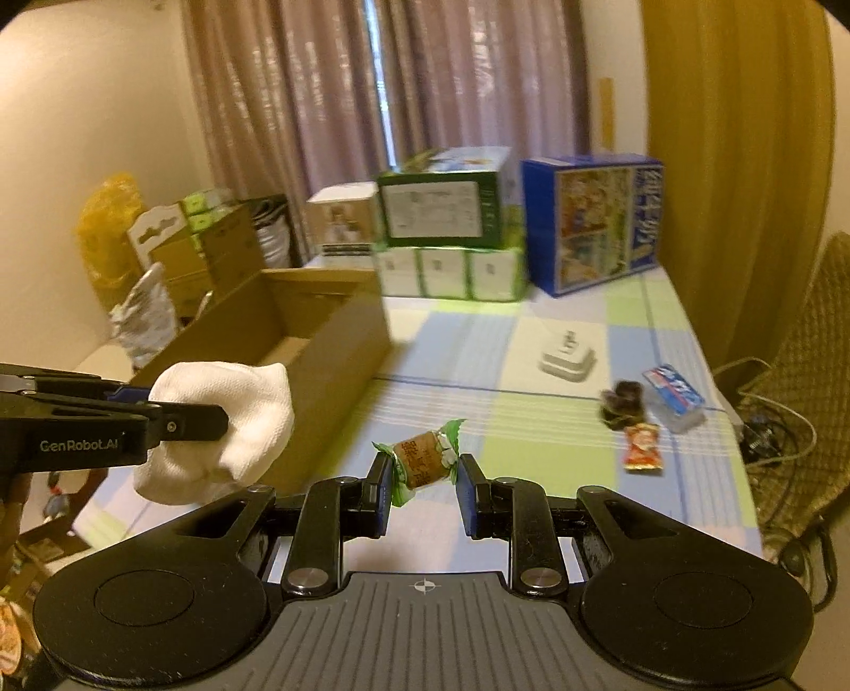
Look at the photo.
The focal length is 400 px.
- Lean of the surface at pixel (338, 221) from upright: 0 deg
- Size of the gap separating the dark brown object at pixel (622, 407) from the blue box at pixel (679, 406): 12 millimeters
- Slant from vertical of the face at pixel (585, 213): 1 deg
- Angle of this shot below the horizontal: 35 deg
